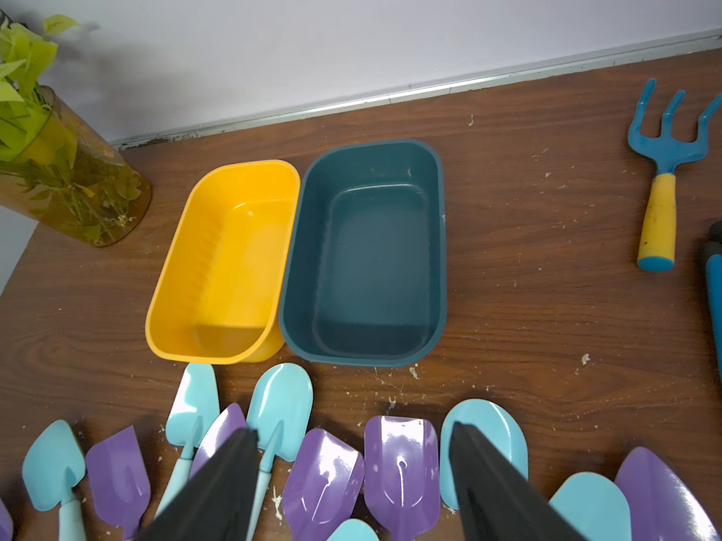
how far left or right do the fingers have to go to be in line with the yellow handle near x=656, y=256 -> Right 29.1 centimeters.
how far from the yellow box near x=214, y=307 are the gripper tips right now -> About 37.0 centimeters.
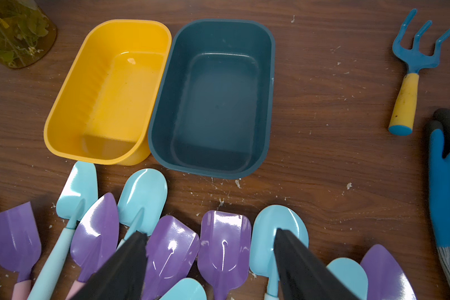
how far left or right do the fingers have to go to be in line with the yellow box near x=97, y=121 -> Left 20.9 centimeters.
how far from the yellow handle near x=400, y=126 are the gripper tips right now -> About 35.0 centimeters.
